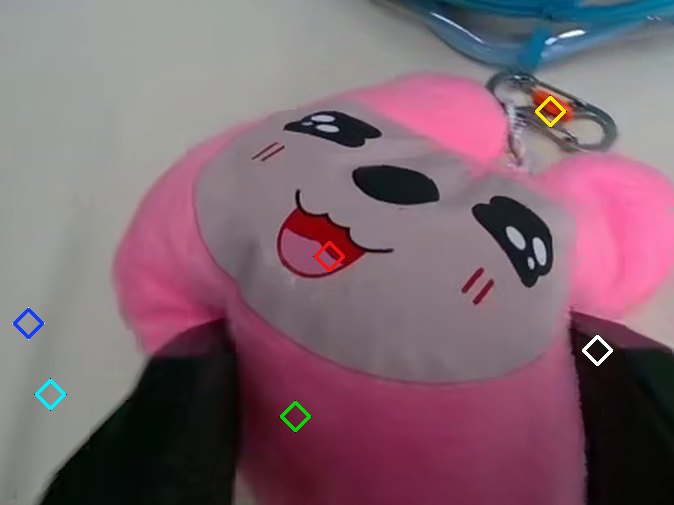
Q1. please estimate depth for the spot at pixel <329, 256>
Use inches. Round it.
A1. 3

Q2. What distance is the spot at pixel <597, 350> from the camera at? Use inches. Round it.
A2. 3

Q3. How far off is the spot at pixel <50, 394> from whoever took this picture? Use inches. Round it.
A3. 5

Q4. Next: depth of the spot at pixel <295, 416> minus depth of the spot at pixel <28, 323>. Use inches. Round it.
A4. -3

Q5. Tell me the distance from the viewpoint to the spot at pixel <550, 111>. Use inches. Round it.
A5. 6

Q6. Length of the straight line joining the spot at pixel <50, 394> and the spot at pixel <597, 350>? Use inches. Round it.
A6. 5

